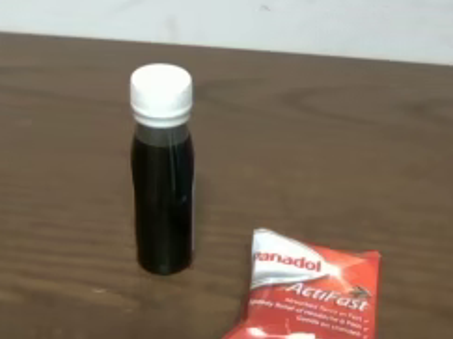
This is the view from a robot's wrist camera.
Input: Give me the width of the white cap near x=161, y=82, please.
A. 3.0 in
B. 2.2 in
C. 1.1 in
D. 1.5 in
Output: C. 1.1 in
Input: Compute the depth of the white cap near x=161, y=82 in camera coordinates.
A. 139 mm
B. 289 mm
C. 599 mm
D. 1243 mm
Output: B. 289 mm
